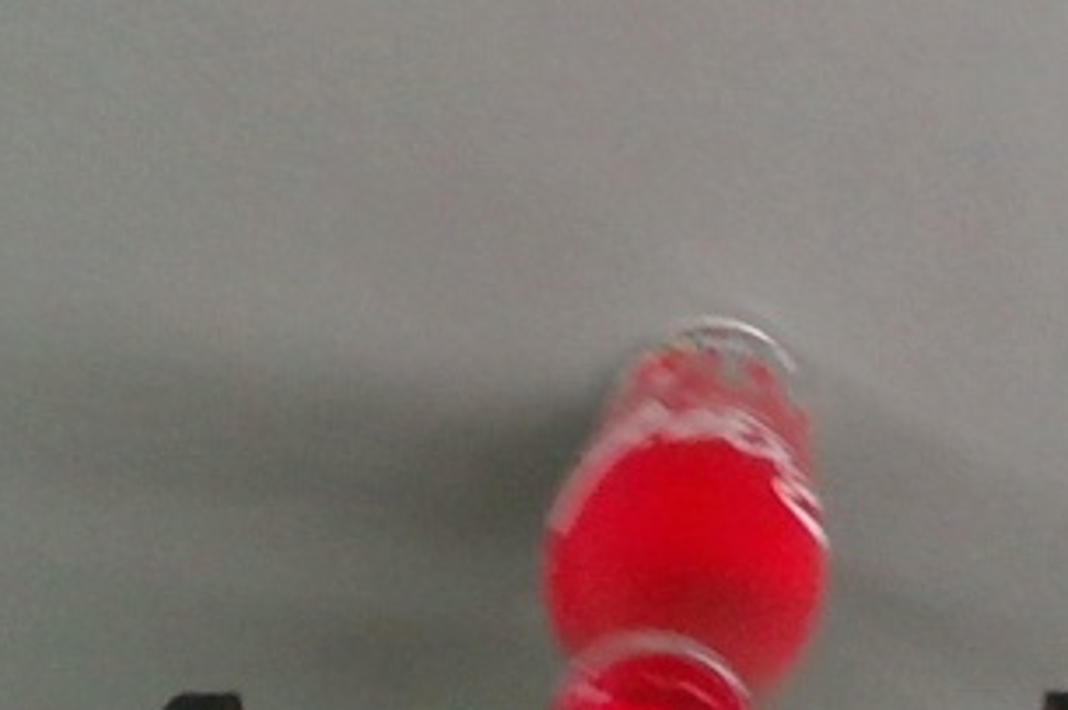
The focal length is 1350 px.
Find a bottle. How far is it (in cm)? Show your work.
Pixel: (684, 561)
Opposite edges: (548, 603), (821, 603)
Apparent size = 821 - 548 = 273 px
Physical size ≈ 4.5 cm
Distance = focal length · physical size / apparent size = 1350 · 4.5 / 273 = 22.3 cm
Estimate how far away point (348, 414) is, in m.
0.35
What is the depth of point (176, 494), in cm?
36.0
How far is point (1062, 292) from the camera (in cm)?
34.5
